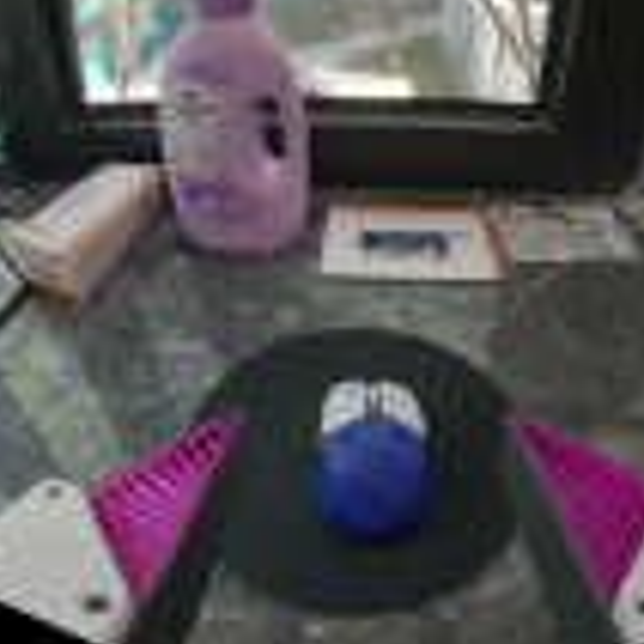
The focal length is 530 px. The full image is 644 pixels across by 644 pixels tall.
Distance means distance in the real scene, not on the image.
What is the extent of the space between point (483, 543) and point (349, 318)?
8.01 inches

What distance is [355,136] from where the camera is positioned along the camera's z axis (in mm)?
506

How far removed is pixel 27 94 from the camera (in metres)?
0.490

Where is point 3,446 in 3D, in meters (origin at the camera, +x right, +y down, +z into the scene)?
(-0.230, 0.100, 0.325)

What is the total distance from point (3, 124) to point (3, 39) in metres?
0.110

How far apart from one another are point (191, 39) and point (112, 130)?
208mm

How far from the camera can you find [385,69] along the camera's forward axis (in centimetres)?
50.5

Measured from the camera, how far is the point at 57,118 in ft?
1.685

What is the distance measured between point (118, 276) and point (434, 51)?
38.4 centimetres

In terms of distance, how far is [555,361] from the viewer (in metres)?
0.373

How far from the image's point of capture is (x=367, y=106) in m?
0.514

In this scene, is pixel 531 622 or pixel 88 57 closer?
pixel 531 622

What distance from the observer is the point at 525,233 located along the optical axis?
0.490 meters

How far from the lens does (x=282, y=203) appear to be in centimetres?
45.3

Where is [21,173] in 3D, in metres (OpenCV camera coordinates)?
(-0.377, -0.165, 0.563)

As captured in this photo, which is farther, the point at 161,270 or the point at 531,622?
the point at 161,270

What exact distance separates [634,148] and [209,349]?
485mm

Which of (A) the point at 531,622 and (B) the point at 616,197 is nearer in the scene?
(A) the point at 531,622

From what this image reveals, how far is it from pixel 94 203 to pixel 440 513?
1.288 feet

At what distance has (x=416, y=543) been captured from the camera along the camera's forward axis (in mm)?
282

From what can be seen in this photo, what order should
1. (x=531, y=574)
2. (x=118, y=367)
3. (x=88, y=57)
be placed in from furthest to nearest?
(x=88, y=57)
(x=118, y=367)
(x=531, y=574)

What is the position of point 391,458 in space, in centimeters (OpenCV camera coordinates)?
(3.6, 7.5, 27.9)

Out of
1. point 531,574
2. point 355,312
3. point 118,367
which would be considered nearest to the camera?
point 531,574
